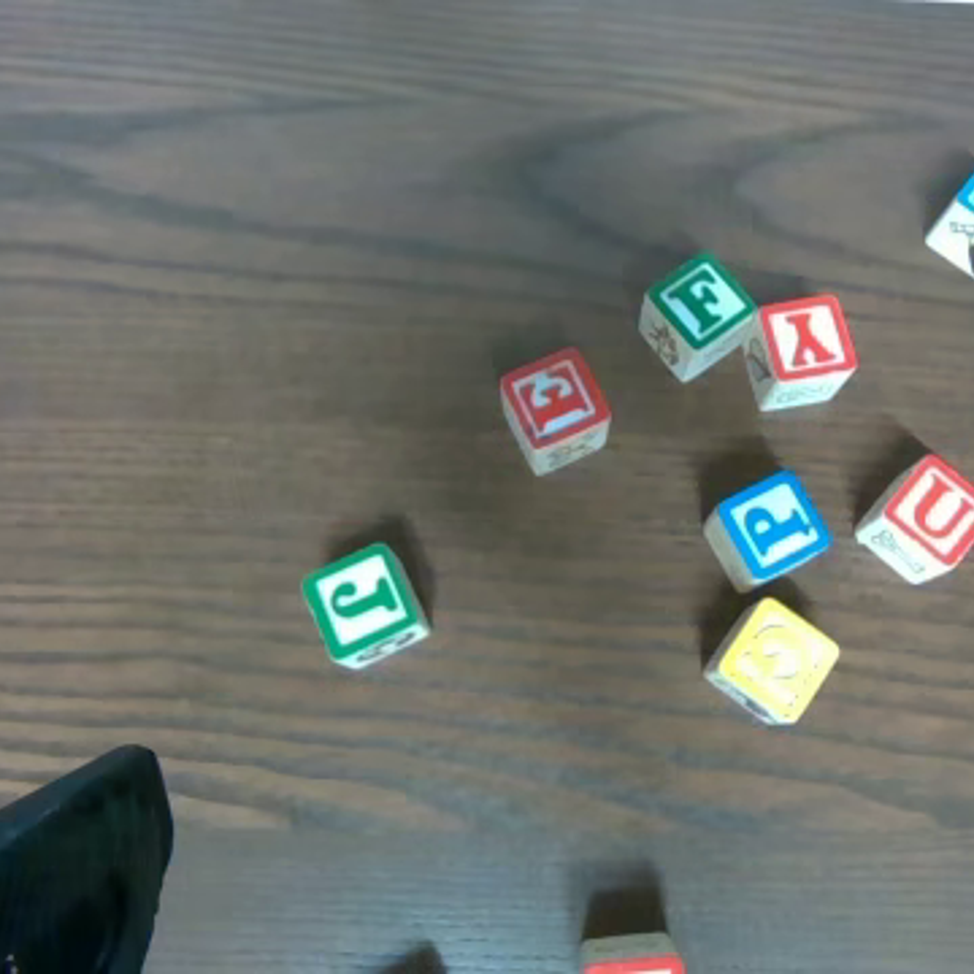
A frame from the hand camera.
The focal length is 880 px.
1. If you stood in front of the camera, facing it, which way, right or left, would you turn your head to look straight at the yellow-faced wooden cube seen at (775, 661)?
left
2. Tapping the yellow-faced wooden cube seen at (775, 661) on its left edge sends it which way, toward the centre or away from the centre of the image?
away from the centre
